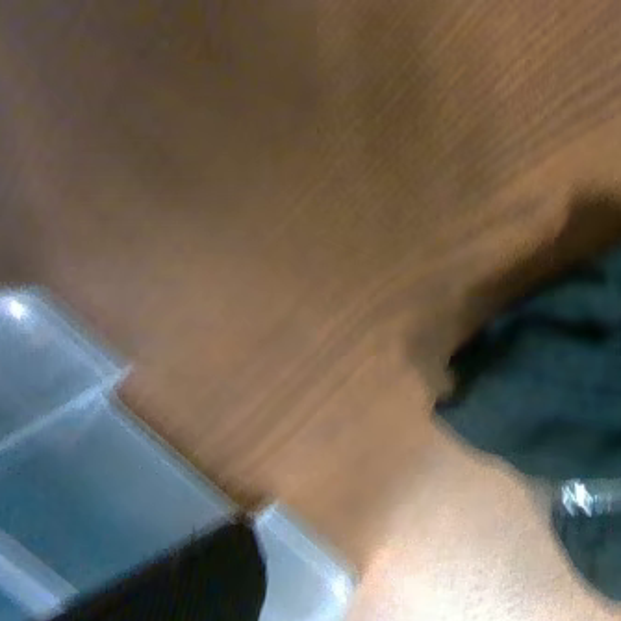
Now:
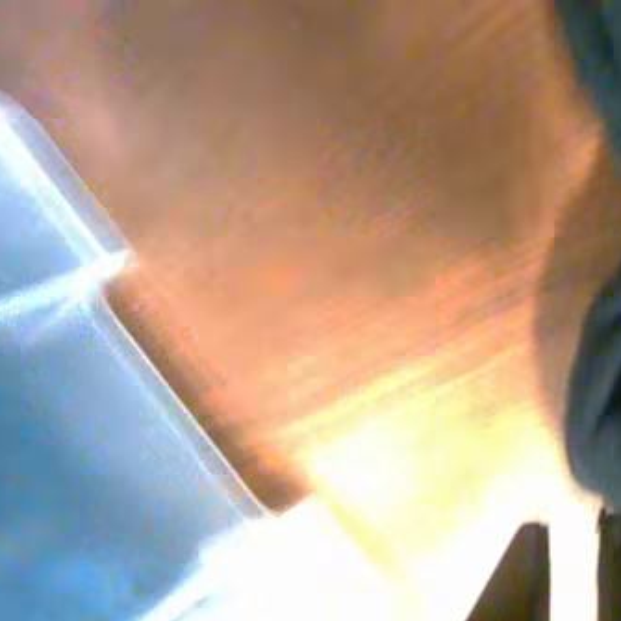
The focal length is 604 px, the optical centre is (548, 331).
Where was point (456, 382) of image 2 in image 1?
[339, 395]
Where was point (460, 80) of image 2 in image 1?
[295, 231]
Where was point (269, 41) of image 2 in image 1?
[192, 229]
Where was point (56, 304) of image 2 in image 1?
[90, 407]
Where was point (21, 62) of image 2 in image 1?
[49, 266]
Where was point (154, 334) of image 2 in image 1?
[154, 415]
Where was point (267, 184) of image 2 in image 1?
[207, 305]
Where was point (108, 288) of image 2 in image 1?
[120, 390]
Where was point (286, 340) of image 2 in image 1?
[237, 396]
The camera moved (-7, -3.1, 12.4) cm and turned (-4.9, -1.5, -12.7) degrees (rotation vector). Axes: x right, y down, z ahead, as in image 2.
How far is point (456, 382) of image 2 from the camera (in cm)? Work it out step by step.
In image 1: (339, 395)
Lens distortion: small
Corrected for the turn = (339, 395) rotated by (4.9, 1.5, 12.7) degrees = (354, 298)
Disparity in x = 354 − 456 = -102 px
Pixels from centre = 354 − 548 = -194 px
Depth = (focal length × move right − pixels from centre × move ahead) / disparity = (604 × (-7) − (-194) × 12.4) / (-102) = (-4228 − (-2405.6)) / (-102) = -1822.4 / (-102) = 17.9 cm
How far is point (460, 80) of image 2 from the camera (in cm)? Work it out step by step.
In image 1: (295, 231)
Lens distortion: small
Corrected for the turn = (295, 231) rotated by (4.9, 1.5, 12.7) degrees = (342, 126)
Disparity in x = 342 − 460 = -118 px
Pixels from centre = 342 − 548 = -206 px
Depth = (focal length × move right − pixels from centre × move ahead) / disparity = (604 × (-7) − (-206) × 12.4) / (-118) = (-4228 − (-2554.4)) / (-118) = -1673.6 / (-118) = 14.2 cm
